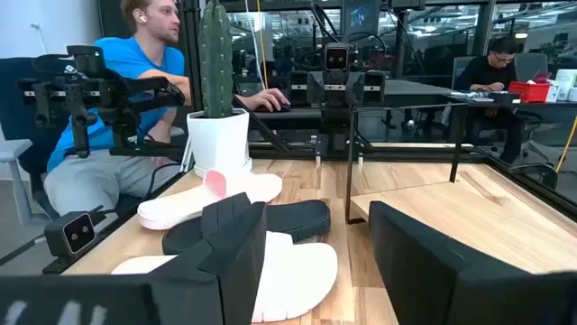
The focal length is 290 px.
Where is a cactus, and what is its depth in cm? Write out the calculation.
Position in the image: (215, 40)
Opposite edges: (200, 59), (231, 58)
Size in pixels = √((231 - 200)² + (59 - 58)²) = 31 px
True size ≈ 6.1 cm
Distance from the camera = focal length · true size / size in pixels = 290 · 6.1 / 31 = 57.1 cm
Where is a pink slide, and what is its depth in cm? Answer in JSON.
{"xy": [165, 211], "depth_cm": 46.2}
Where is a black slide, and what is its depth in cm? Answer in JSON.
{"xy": [299, 219], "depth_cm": 43.3}
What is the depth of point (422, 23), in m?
3.240
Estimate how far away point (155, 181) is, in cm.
66.6
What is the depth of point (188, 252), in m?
0.068
